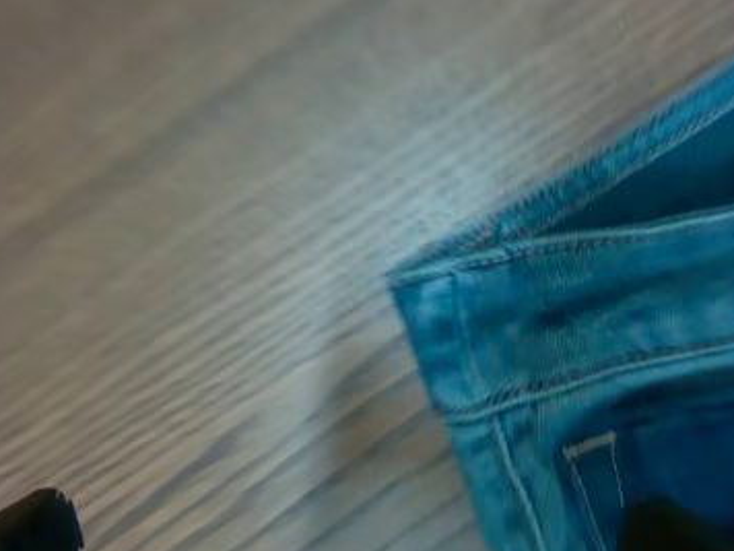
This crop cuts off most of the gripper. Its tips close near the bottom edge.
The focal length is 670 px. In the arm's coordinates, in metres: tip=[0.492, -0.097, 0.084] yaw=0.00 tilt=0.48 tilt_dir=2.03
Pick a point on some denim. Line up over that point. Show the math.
Denim: at (712, 333)
Where the gripper would land: (418, 412)
Offset right in the image ≈ 0.067 m
Offset up in the image ≈ 0.025 m
Image right, in the arm's axes = (cos(yaw), sin(yaw)) = (cos(0.00), sin(0.00)) = (1.000, 0.000)
Image up, in the arm's axes = (-sin(yaw), cos(yaw)) = (0.000, 1.000)
Move = offset right × image right + offset up × image up = 0.067 × (1.000, 0.000) + 0.025 × (0.000, 1.000) = (0.067, 0.025) m
Target = tip + move = (0.492, -0.097) + (0.067, 0.025) = (0.559, -0.072) m
Length of the move = √(0.067² + 0.025²) = 0.072 m
Lined up before the move (within 0.02 m)? 0.072 ≥ 0.02, so no
